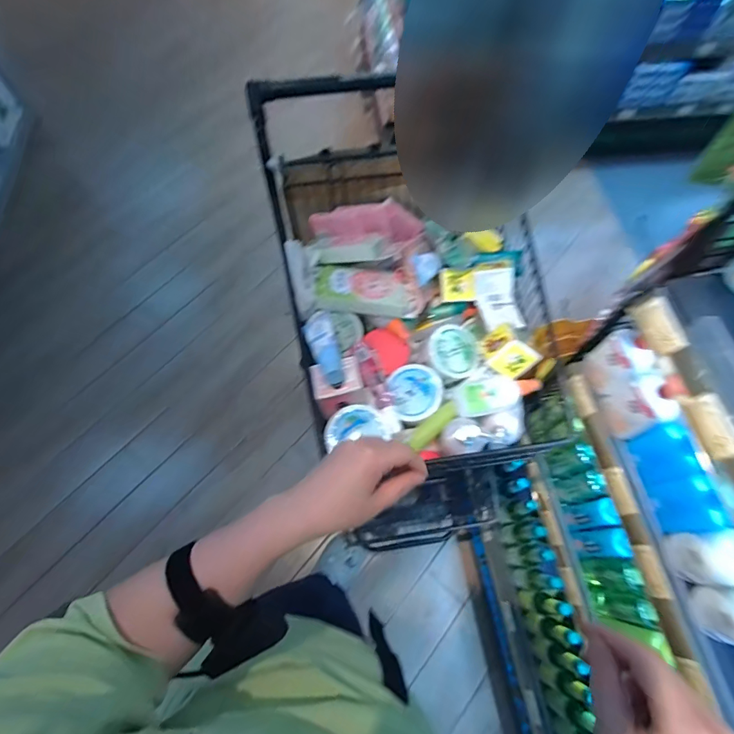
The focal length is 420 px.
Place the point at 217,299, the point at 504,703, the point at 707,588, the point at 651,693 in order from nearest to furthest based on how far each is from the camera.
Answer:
the point at 651,693 < the point at 707,588 < the point at 504,703 < the point at 217,299

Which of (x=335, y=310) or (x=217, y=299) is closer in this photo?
(x=335, y=310)

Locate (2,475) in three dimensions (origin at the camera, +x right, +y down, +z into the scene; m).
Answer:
(-1.309, 0.389, 1.496)

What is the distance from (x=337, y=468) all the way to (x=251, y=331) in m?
1.459

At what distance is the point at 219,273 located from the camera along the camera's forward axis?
6.179 feet

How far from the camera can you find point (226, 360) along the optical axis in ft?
5.565

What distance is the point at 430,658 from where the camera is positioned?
1.296 m

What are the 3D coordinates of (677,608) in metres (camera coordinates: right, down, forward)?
(0.410, 0.318, 0.550)

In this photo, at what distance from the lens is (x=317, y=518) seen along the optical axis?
0.357 metres

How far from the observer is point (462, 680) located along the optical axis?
1270 millimetres

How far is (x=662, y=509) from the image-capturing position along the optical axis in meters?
0.566

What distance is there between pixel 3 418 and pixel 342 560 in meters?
1.383

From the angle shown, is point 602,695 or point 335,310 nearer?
point 602,695

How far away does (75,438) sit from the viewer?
156.3 centimetres

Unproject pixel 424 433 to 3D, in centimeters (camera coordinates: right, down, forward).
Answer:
(8.9, 10.3, 64.4)

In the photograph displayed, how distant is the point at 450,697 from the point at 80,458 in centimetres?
148.6

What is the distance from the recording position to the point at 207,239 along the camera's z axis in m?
2.014

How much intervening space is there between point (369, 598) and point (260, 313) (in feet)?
3.750

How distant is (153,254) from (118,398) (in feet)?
2.343

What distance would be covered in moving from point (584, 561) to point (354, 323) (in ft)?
2.077

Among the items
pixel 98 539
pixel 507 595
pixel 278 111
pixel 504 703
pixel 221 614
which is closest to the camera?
pixel 221 614

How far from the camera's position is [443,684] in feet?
4.143

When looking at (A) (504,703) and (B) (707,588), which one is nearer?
(B) (707,588)
